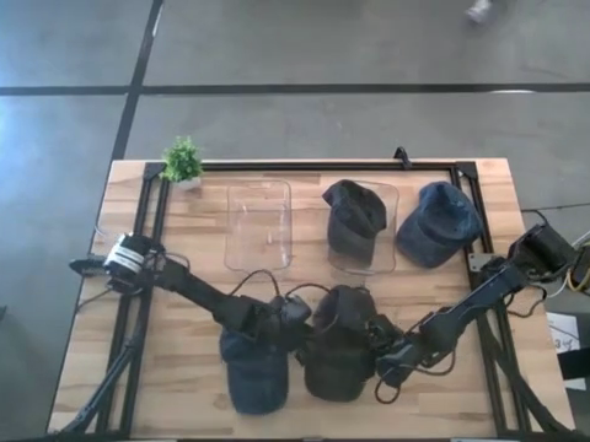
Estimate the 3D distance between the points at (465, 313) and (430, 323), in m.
0.070
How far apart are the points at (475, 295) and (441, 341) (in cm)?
11.7
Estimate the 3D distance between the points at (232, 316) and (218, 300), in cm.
4.8
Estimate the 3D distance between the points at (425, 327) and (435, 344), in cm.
3.6
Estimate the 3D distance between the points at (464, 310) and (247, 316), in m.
0.416
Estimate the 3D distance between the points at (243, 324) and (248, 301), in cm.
4.7
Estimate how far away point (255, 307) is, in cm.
81.5
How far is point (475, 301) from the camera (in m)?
0.695
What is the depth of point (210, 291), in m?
0.743
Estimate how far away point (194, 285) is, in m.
0.716
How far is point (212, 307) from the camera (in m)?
0.745
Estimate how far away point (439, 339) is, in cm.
74.5
